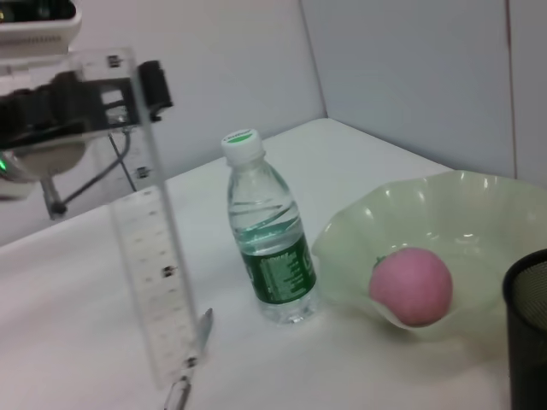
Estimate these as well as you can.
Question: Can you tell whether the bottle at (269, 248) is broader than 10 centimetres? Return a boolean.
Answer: false

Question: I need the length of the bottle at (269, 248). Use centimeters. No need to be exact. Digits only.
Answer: 18

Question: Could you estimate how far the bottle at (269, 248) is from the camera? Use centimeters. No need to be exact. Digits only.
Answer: 43

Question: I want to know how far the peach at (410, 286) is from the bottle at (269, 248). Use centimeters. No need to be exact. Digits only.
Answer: 12

